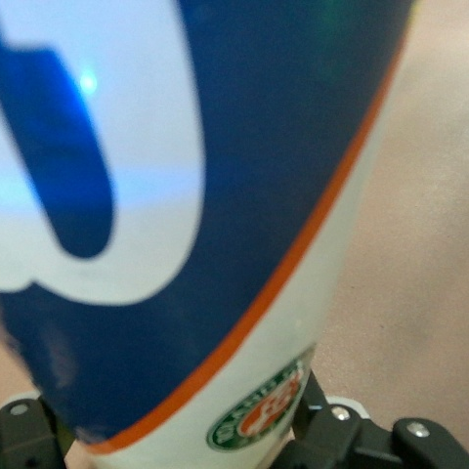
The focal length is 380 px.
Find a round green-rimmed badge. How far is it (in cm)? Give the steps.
Location: (265, 407)
Opposite edges: (214, 449), (303, 377)
Span in the image = √((303 − 214)² + (449 − 377)²) = 114 px
Actual span ≈ 2.6 cm
Distance from the camera = focal length × actual span / span in the image = 380 × 2.6 / 114 = 8.7 cm
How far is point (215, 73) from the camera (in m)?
0.060
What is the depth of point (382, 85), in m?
0.104
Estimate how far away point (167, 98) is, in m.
0.062
